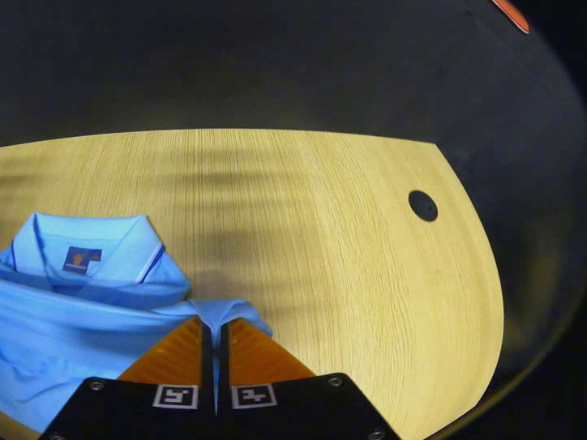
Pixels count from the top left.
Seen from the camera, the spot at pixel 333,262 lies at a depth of twenty-six centimetres.
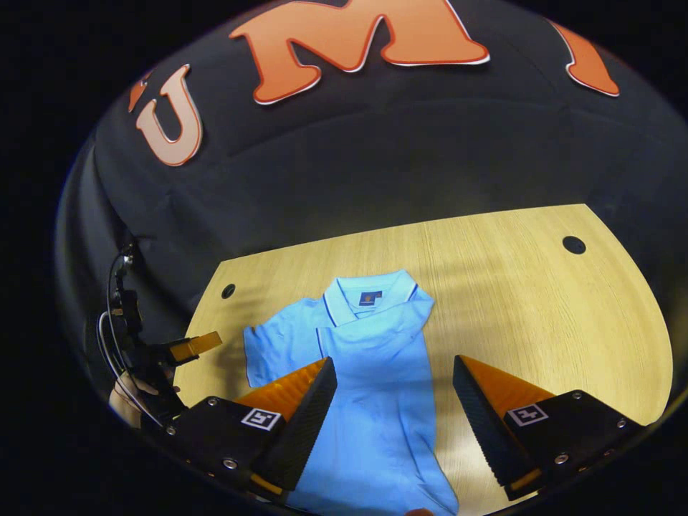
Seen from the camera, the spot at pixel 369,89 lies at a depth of twenty-five centimetres.
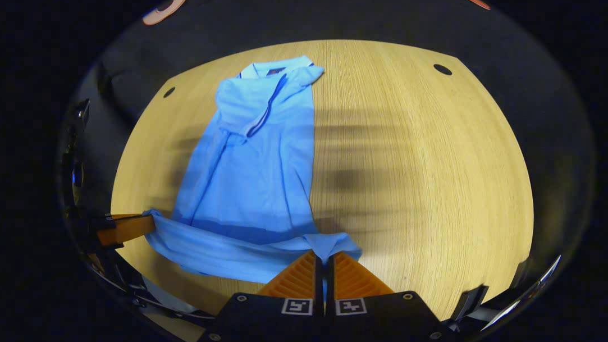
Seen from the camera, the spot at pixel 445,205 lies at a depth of eighteen centimetres.
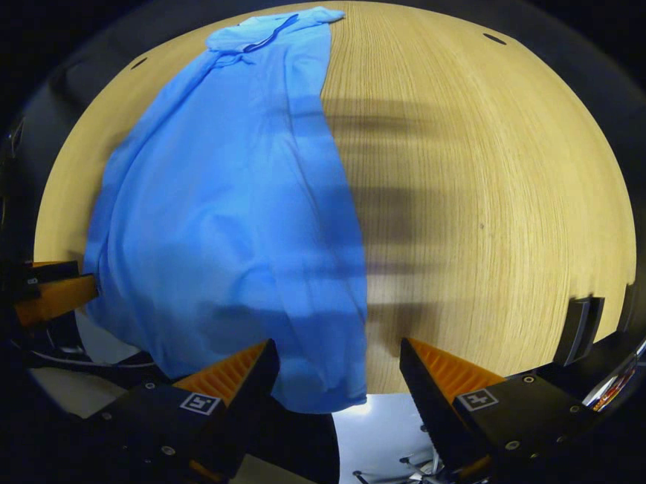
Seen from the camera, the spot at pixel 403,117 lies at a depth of sixteen centimetres.
